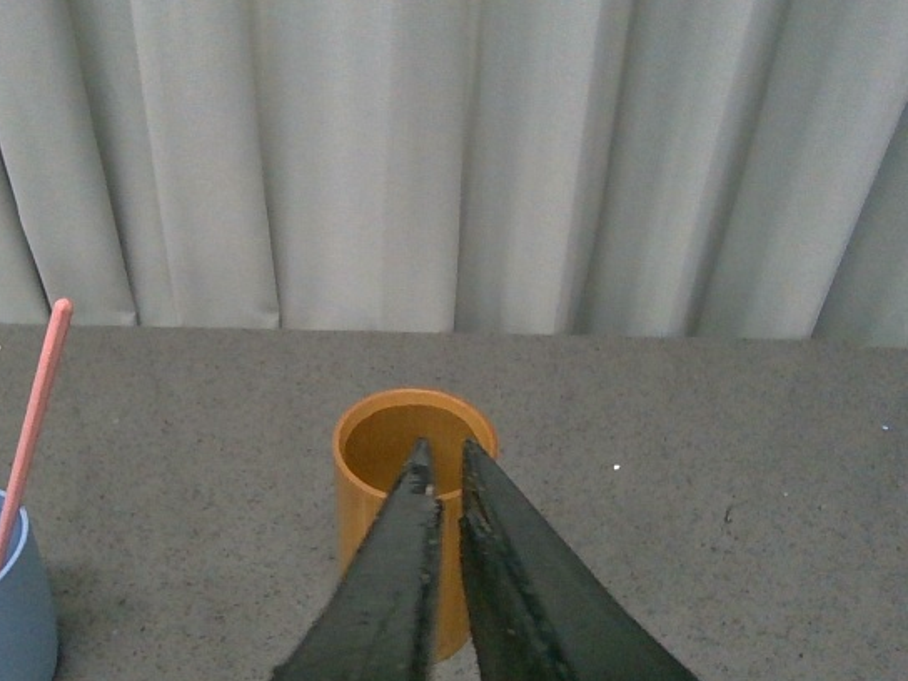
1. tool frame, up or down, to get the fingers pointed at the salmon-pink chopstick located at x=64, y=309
down
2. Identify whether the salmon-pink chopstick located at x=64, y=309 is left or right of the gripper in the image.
left
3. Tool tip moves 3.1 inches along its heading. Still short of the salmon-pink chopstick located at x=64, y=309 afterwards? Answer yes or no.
yes
